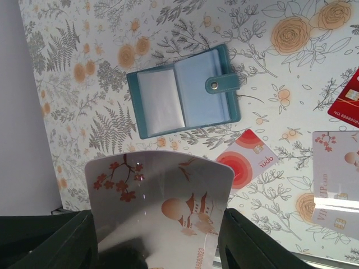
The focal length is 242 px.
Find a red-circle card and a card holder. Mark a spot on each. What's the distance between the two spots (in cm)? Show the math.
Red-circle card: pixel (248, 159), depth ≈ 32.1 cm
Card holder: pixel (181, 92), depth ≈ 35.2 cm
Offset across the image ≈ 12.9 cm
Depth offset = 35.2 - 32.1 = 3.1 cm
Total distance = sqrt(offset across the image^2 + depth offset^2) = sqrt(12.9^2 + 3.1^2) = 13.3 cm
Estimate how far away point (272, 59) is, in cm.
28.3
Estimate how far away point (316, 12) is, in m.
0.250
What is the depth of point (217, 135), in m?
0.344
